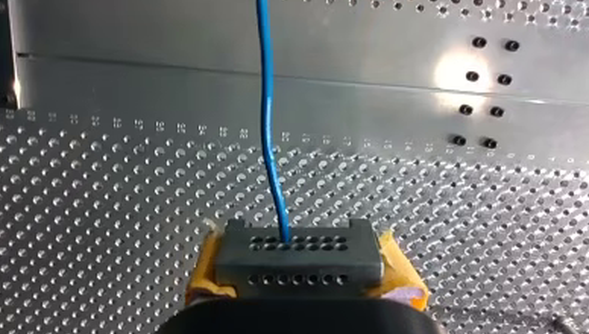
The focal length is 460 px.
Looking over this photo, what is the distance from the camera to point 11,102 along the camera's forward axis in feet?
1.39

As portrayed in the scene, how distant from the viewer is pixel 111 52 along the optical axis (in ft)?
1.37

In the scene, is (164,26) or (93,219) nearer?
(164,26)

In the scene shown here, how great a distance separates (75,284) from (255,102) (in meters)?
0.28

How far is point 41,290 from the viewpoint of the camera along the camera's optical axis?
48.2 cm

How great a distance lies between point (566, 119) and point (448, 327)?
247mm

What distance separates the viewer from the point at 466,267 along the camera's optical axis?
1.587 feet

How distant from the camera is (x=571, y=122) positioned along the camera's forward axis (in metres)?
0.44

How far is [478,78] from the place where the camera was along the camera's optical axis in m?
0.42

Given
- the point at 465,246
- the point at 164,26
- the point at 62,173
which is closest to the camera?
the point at 164,26

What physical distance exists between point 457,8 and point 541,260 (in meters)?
0.27

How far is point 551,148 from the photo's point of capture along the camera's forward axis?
44.8cm

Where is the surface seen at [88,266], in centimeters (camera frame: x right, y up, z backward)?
(-21.5, -10.4, -47.4)

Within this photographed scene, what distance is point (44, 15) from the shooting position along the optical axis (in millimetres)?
408

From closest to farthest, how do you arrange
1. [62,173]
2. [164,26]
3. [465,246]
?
[164,26]
[62,173]
[465,246]

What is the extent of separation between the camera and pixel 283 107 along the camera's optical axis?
0.43 m

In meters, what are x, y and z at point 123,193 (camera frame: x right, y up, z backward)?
(-0.170, -0.026, -0.453)

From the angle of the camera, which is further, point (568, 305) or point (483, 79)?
point (568, 305)

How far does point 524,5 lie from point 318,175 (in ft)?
0.78

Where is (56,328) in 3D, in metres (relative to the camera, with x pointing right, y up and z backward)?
(-0.261, -0.178, -0.497)

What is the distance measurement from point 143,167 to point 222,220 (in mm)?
93

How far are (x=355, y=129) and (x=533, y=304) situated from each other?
0.28 meters
